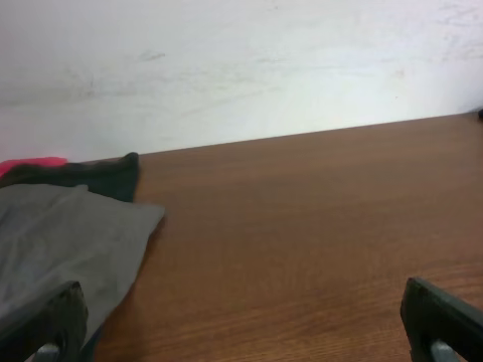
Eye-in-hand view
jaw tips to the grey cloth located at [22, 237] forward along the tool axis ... 204 mm
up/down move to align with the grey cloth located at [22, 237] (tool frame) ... 127 mm down
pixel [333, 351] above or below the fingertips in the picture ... below
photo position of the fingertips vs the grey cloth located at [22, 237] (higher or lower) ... lower
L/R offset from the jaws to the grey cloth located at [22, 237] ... 231 mm left
